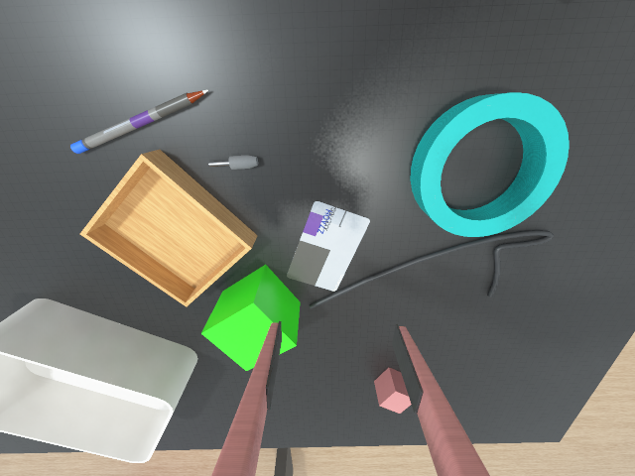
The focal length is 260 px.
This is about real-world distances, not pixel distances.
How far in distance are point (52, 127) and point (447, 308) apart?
0.39 m

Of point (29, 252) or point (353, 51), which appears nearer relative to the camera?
point (353, 51)

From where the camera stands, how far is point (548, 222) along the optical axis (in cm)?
24.1

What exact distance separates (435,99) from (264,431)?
18.22 inches

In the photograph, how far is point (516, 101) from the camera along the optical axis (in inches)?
6.93

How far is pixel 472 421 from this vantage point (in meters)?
0.38

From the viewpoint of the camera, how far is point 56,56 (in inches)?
7.23

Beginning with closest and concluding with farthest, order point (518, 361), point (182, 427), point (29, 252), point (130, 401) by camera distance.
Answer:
point (29, 252) < point (518, 361) < point (130, 401) < point (182, 427)

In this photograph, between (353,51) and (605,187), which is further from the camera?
(605,187)

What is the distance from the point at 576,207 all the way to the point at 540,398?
279mm

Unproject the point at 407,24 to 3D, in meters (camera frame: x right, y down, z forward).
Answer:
(0.060, -0.143, 0.177)

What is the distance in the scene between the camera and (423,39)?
0.18 m

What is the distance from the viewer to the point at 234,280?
0.878 ft

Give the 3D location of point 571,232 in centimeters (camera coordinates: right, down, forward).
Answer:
(23.7, -0.5, 24.6)

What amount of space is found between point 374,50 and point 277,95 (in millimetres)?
75

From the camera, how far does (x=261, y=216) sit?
237 mm

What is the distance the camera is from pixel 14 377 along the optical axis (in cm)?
30.6

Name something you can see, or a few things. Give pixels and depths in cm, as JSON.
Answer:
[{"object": "plug", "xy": [237, 162], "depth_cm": 20.6}, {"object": "card", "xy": [326, 246], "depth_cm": 25.0}, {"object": "block", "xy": [253, 316], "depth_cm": 21.4}, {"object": "pen", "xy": [137, 121], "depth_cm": 19.5}, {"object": "tray", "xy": [169, 228], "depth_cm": 23.9}]
